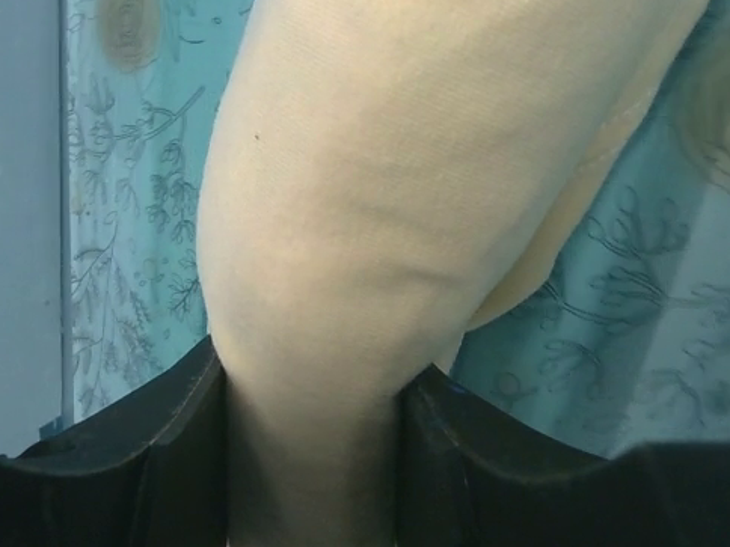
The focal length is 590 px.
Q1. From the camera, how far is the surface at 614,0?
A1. ~8.8 centimetres

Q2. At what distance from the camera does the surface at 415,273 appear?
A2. ~10.0 centimetres

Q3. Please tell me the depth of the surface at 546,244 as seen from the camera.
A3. ~13.4 centimetres

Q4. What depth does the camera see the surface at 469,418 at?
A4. ~8.9 centimetres

